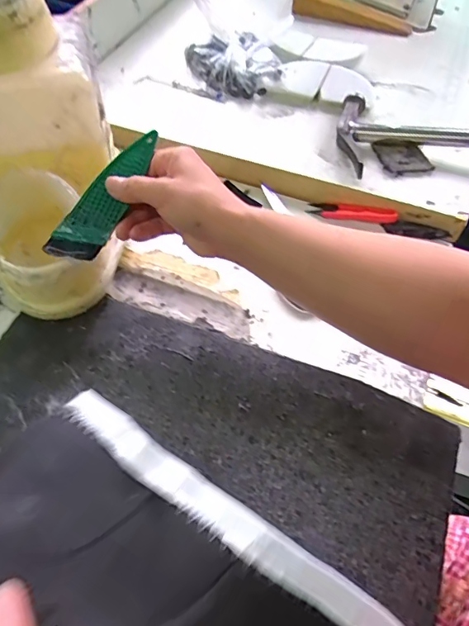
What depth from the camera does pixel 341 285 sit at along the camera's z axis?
347 mm

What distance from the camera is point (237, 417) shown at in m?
0.38

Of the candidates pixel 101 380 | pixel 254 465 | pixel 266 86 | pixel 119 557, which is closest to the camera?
pixel 119 557

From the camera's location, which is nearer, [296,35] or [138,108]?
[138,108]

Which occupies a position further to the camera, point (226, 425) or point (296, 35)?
point (296, 35)

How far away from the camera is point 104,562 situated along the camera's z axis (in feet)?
0.72

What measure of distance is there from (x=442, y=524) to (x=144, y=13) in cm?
85.2

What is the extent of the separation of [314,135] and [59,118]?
12.83 inches

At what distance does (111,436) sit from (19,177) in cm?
28.5

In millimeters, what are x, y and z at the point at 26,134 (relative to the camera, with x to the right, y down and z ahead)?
(-182, -157, 403)

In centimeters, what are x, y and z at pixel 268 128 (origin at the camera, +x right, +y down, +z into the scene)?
(4.6, -24.8, 61.7)

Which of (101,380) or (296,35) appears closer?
(101,380)

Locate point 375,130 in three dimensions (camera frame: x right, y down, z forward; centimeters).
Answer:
(17.4, -22.5, 56.7)

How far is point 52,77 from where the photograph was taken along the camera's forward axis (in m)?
0.38

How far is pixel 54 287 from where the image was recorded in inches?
15.92

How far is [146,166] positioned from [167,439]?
235 mm

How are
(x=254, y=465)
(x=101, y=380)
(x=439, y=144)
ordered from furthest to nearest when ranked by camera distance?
(x=439, y=144)
(x=101, y=380)
(x=254, y=465)

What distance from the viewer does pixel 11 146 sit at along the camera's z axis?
407 millimetres

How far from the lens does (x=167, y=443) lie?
0.37 meters

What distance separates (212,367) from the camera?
16.11 inches

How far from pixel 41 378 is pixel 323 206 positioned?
14.47 inches

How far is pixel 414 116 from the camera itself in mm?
655

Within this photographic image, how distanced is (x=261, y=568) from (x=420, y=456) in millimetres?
218
